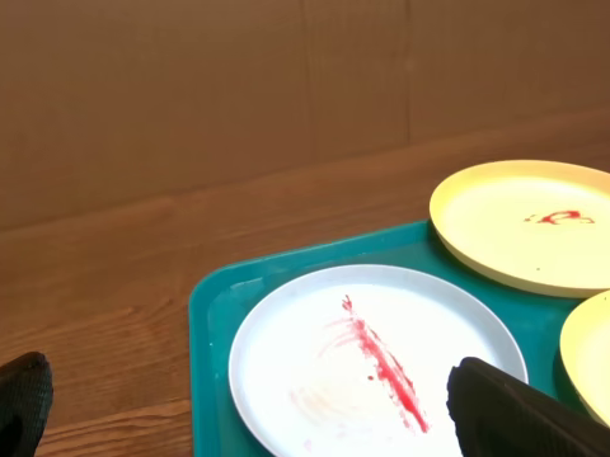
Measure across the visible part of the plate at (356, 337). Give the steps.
Actual size: about 18.6 cm
Edges: (229, 359), (522, 362)
Apparent size = sqrt((522 - 229)^2 + (362 - 359)^2) = 293 px
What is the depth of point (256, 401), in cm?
27.3
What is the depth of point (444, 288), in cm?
31.5
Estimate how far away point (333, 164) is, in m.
0.609
